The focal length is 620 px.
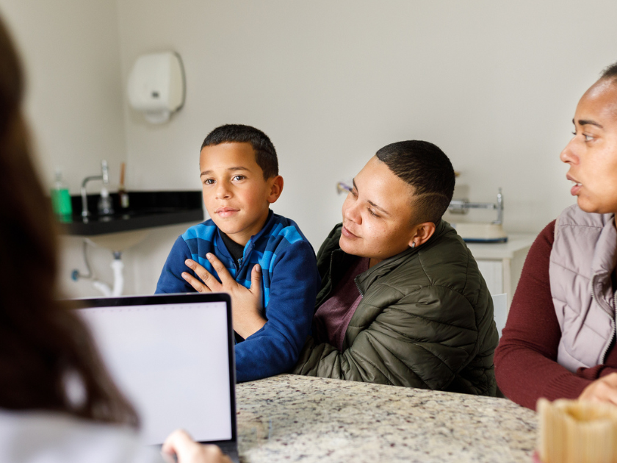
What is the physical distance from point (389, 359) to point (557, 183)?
6.32 feet

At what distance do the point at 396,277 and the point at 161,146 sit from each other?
2.84m

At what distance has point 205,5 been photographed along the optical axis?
3.65 meters

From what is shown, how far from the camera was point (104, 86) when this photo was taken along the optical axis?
12.7ft

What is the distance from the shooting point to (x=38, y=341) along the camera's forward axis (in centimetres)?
40

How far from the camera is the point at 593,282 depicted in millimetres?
991

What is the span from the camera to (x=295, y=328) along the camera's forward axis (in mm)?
1213

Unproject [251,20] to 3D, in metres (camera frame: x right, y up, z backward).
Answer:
(-0.32, 1.20, -3.51)

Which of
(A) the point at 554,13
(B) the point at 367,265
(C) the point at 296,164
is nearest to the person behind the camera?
(B) the point at 367,265

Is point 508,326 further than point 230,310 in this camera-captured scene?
Yes

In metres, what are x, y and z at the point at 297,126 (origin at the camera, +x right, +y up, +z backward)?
(-0.06, 0.58, -3.41)

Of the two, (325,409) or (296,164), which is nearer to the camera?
(325,409)

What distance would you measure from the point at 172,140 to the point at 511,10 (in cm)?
210

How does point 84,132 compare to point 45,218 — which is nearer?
point 45,218

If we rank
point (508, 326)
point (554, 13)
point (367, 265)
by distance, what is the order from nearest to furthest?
point (508, 326) < point (367, 265) < point (554, 13)

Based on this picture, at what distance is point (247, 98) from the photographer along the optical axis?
3563 millimetres

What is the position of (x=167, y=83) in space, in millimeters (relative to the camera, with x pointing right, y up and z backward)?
(-821, 866, -3650)

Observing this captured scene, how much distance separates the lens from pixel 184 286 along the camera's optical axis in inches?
55.0

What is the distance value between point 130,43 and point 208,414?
3582 mm

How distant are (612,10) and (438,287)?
1977 mm

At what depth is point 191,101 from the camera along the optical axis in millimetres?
3748

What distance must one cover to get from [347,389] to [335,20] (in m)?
2.65

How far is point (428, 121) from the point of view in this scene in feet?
10.0
